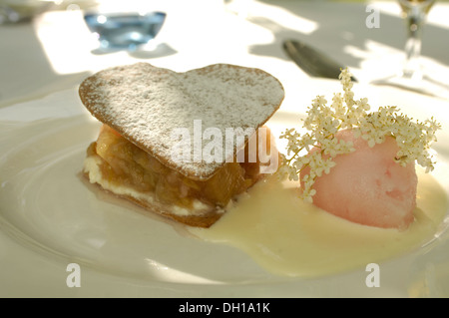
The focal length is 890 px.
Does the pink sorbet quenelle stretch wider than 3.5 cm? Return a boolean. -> true
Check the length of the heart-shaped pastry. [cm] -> 8.4 cm
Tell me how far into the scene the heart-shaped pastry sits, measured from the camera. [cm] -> 38.0 cm
